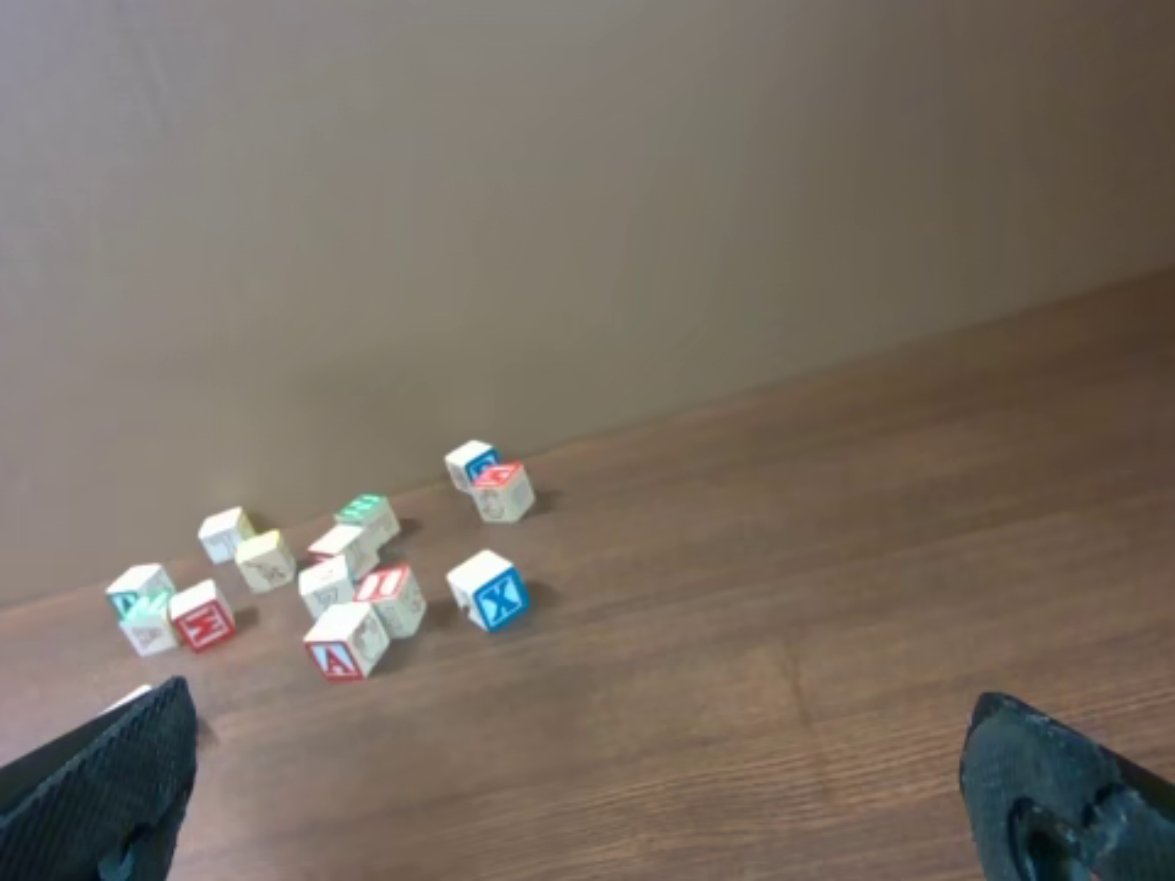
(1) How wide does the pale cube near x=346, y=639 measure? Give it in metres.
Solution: Approx. 0.040 m
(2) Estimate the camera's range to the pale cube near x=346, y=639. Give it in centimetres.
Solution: Approx. 42.5 cm
